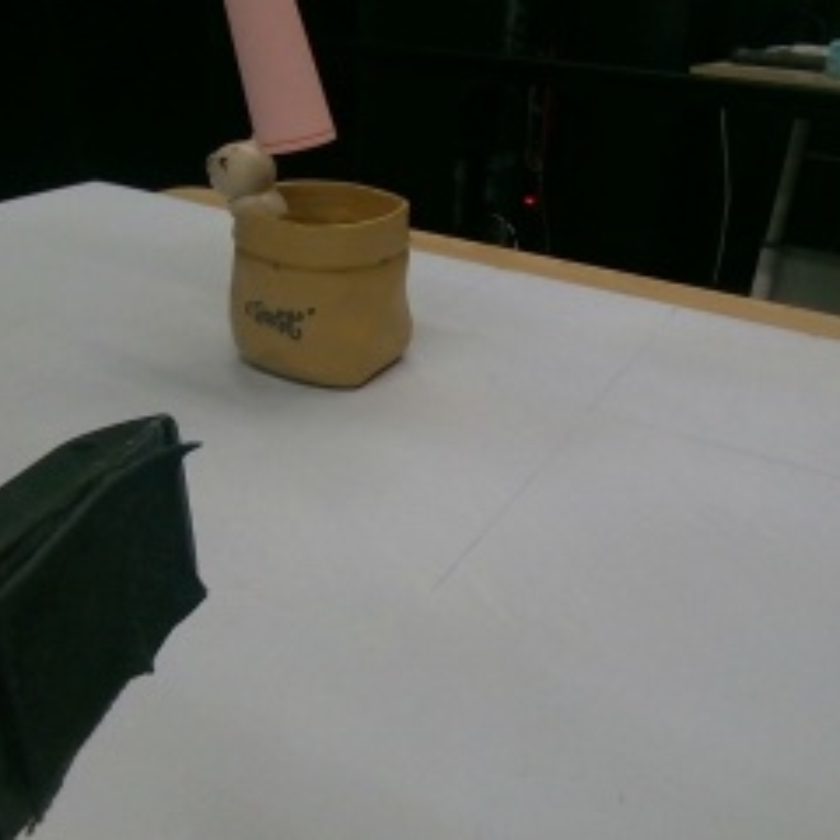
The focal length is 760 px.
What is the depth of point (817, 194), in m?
1.568
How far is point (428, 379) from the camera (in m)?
0.358
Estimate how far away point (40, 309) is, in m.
0.408
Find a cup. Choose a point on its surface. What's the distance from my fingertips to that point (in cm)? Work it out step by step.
Where the fingertips would meet: pixel (559, 464), depth: about 11.2 cm
Cup: pixel (320, 281), depth: about 31.9 cm
Ahead = object depth - fingertip depth = 31.9 - 11.2 = 20.7 cm
Right of the fingertips: about -8.4 cm
Down from the fingertips: about -6.4 cm
Straight-line distance = sqrt(ahead^2 + right^2 + down^2) = sqrt(20.7^2 + (-8.4)^2 + (-6.4)^2) = 23.2 cm
